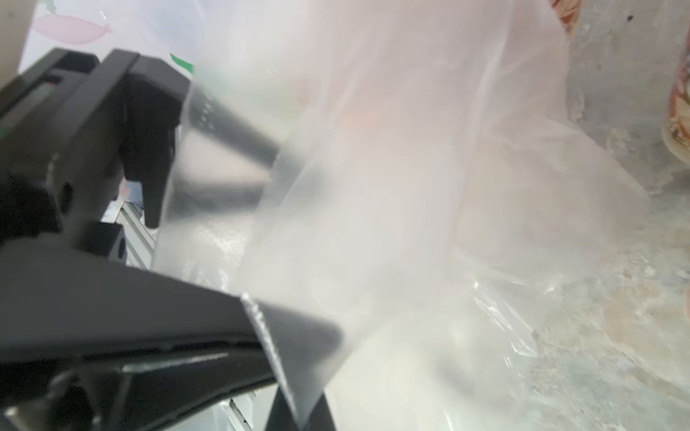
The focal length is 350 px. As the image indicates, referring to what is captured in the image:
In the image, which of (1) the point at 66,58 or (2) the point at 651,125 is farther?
(2) the point at 651,125

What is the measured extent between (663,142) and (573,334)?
0.14m

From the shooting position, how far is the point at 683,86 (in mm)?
199

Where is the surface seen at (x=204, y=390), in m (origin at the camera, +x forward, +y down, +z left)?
(0.096, 0.044, 0.039)

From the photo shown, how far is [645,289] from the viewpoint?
0.886ft

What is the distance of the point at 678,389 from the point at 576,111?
189mm

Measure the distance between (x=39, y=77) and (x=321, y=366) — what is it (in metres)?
0.12

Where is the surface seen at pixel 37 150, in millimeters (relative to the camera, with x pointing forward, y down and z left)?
(78, -15, 75)

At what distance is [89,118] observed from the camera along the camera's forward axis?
9.3 cm

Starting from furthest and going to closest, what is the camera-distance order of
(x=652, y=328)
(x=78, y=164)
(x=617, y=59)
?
(x=617, y=59) → (x=652, y=328) → (x=78, y=164)

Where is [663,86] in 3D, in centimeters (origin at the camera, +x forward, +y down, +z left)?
(28.2, -9.0, -23.2)

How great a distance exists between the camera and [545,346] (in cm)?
29.1

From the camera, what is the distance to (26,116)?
8.4cm

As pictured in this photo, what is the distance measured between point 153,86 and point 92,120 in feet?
0.09

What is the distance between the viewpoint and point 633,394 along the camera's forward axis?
26.5cm

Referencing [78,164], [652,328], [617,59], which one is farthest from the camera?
[617,59]

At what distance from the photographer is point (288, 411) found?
79mm

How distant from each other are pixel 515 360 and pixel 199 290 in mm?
281

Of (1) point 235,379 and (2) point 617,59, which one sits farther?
(2) point 617,59

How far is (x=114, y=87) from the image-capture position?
0.11 meters

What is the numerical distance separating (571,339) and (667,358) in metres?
0.05

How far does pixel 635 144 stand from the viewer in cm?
28.4

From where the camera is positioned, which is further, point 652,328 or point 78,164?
point 652,328
